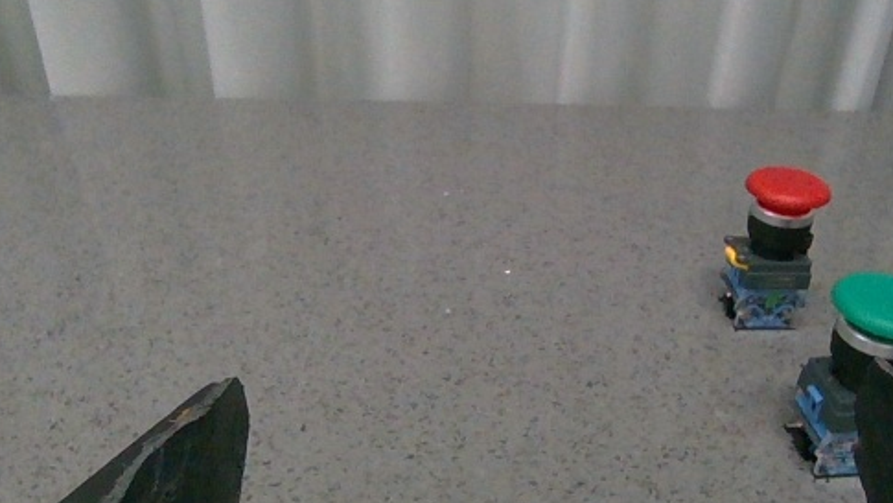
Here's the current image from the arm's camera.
Q: With 50 centimetres more along my pointing direction, would I still be short of the red button at pixel (x=785, y=192)? Answer yes or no.
A: No
Q: Where does the green button at pixel (x=886, y=304) sit laterally compared with the fingertips? (Unit: cm) A rough figure will do. Say it as you would aloud.
A: Right fourteen centimetres
Q: How much distance separates the camera from the green button at pixel (x=886, y=304)? (Unit: cm) A rough figure will do. Say it as you would aloud.
A: Twenty-six centimetres
Q: State whether the red button at pixel (x=785, y=192) appears left or right of the gripper.
A: Right
